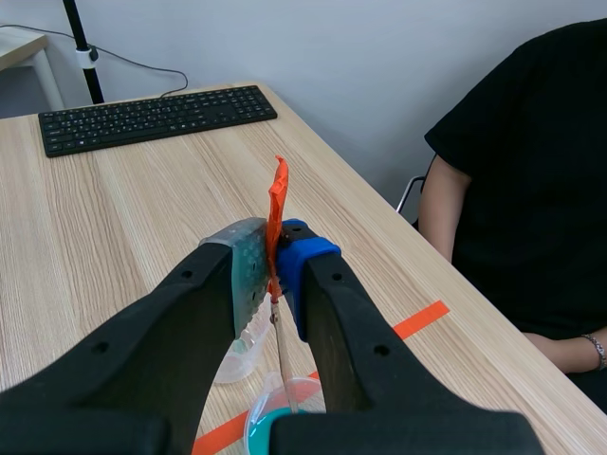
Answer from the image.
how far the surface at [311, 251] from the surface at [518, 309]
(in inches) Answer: 26.7
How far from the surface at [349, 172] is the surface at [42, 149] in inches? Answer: 20.9
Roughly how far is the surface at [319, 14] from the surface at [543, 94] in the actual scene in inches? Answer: 18.0
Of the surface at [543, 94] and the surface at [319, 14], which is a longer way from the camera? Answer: surface at [319, 14]
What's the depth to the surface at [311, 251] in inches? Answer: 4.0
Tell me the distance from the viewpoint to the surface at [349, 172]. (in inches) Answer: 27.0
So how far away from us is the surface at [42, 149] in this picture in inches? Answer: 24.4
